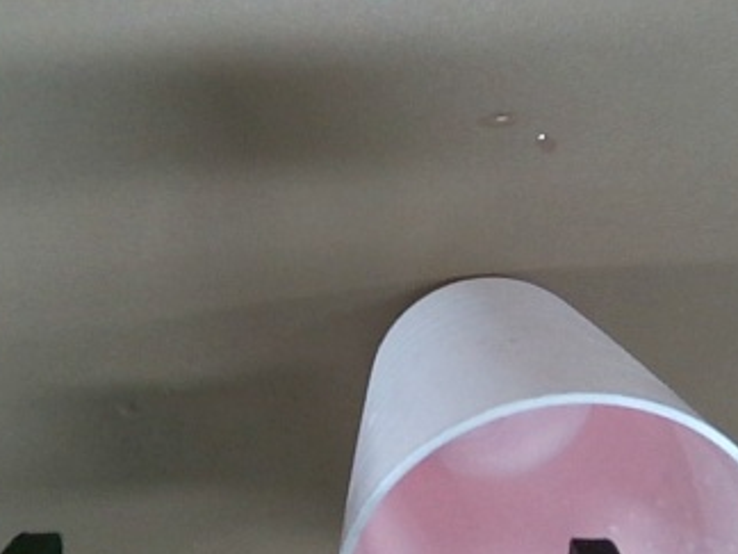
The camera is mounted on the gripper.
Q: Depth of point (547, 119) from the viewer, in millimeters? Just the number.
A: 199
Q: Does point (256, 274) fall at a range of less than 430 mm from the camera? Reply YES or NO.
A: YES
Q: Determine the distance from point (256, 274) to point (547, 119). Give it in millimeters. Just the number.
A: 76
